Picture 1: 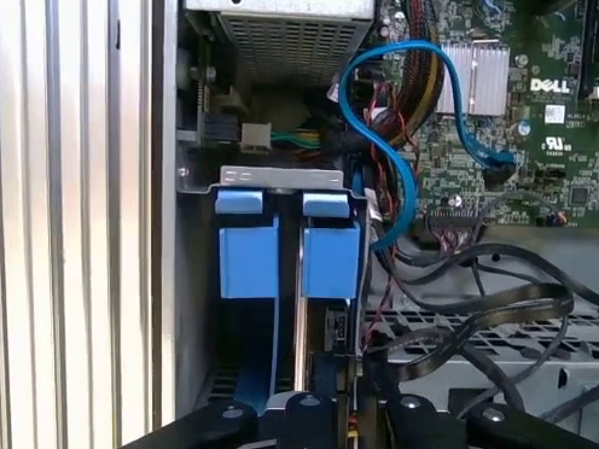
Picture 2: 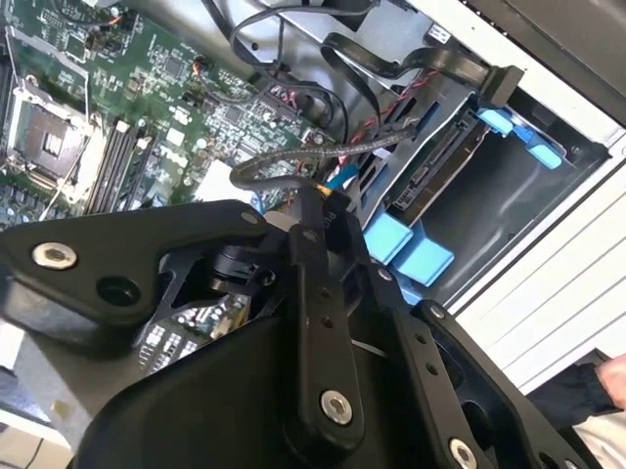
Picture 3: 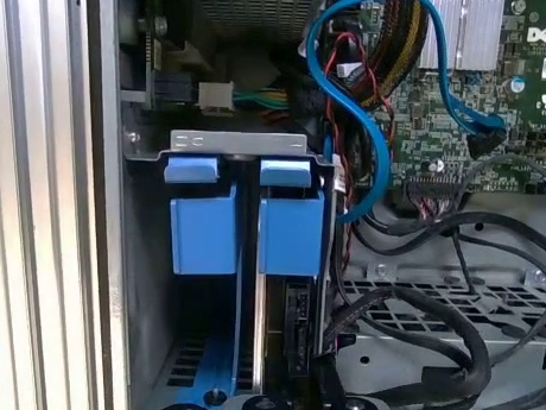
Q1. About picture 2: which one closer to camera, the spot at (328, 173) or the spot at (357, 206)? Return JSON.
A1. {"estimate": "spot at (357, 206)"}

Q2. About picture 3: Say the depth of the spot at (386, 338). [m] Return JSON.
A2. {"estimate_m": 0.225}

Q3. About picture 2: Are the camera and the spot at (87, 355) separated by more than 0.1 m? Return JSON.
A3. {"estimate": false}

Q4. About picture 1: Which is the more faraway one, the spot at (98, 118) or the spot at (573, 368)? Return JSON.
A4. {"estimate": "spot at (98, 118)"}

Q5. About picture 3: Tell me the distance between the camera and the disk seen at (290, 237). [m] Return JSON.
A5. {"estimate_m": 0.157}

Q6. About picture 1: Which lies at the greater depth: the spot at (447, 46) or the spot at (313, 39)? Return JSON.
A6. {"estimate": "spot at (447, 46)"}

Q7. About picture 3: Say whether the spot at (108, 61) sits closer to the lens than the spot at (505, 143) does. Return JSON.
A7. {"estimate": true}

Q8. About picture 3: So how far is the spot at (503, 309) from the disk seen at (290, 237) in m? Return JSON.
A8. {"estimate_m": 0.172}

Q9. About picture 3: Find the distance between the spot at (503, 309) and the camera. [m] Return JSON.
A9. {"estimate_m": 0.265}

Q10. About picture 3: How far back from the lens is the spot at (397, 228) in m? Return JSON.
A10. {"estimate_m": 0.293}

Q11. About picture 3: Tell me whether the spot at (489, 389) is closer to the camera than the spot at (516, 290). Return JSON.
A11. {"estimate": true}

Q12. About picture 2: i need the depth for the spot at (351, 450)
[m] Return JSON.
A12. {"estimate_m": 0.062}

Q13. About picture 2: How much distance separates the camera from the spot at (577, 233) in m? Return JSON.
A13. {"estimate_m": 0.371}

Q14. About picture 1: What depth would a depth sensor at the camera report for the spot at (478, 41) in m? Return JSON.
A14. {"estimate_m": 0.297}

